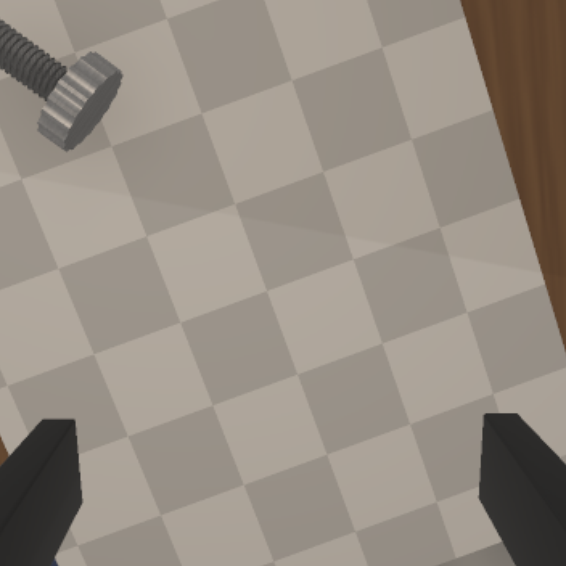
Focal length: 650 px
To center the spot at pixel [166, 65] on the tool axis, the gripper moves 5 centimeters to the left and 9 centimeters up.
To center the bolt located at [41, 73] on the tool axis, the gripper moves 9 centimeters to the left and 9 centimeters up.
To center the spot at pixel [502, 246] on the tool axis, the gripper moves 10 centimeters to the right and 1 centimeter up.
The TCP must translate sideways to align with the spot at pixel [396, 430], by 6 centimeters to the right.
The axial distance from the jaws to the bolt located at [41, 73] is 13 centimeters.
